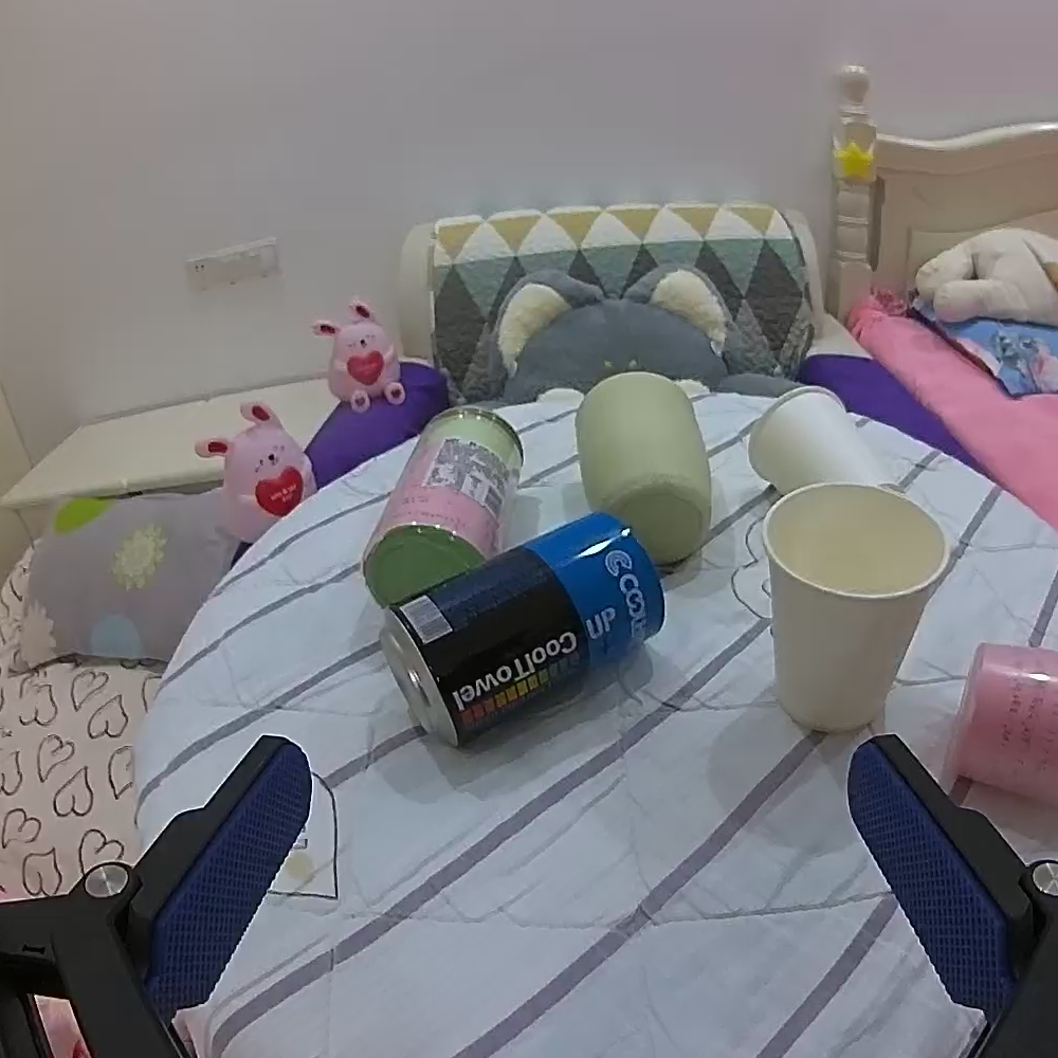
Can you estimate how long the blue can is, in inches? Around 4.6 inches long.
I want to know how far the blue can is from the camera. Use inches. I'd estimate 9.7 inches.
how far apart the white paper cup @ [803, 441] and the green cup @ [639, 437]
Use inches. 3.8 inches or so.
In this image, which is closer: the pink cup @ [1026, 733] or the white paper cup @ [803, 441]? The pink cup is closer to the camera.
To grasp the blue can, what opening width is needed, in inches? The blue can: about 2.5 inches.
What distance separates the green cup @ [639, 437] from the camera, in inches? Around 13.8 inches.
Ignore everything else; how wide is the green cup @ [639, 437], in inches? About 2.7 inches.
